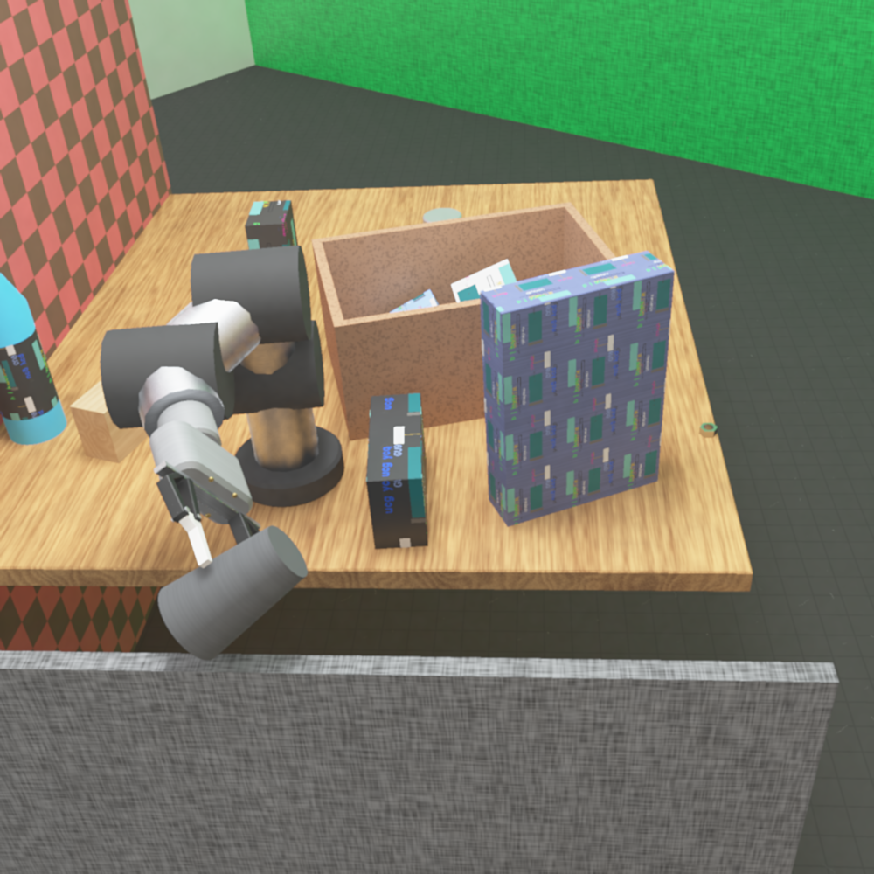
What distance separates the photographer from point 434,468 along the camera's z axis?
1.263m

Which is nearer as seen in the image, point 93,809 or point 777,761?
point 777,761

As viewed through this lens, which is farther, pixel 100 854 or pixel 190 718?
pixel 100 854

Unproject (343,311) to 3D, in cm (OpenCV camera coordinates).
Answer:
(-13.7, -18.4, 149.0)

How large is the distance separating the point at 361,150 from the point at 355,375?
9.363 ft

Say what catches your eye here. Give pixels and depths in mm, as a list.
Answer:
- nut (708,430): 1274 mm
- cup (231,592): 822 mm

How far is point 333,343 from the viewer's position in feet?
4.325

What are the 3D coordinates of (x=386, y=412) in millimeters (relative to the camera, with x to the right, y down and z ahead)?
(-59, -29, 1194)

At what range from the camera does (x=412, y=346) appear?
4.134 feet

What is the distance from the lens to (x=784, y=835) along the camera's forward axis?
93.1 centimetres

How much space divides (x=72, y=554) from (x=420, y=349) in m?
0.478

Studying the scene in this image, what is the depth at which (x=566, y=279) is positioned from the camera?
3.449 feet

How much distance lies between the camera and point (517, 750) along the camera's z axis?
0.888 m

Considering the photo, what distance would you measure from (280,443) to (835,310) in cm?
198.6

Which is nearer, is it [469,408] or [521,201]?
[469,408]

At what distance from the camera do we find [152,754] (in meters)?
0.932

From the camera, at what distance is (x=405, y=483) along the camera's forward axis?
3.583 feet

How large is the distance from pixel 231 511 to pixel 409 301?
64.4 centimetres
